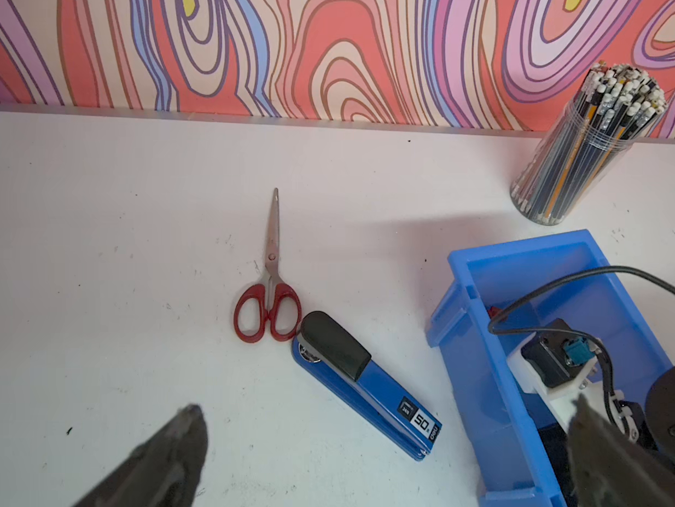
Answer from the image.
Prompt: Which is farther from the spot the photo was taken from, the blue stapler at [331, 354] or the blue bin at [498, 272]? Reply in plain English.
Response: Comparing how far the blue stapler at [331, 354] and the blue bin at [498, 272] are from the camera, the farther is the blue bin.

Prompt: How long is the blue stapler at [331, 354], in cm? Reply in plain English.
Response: The real-world length of the blue stapler at [331, 354] comes to approximately 14.2 cm.

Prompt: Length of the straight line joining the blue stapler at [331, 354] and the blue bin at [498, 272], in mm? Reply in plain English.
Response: Straight-line distance, the blue stapler at [331, 354] to the blue bin at [498, 272]: 172 mm.

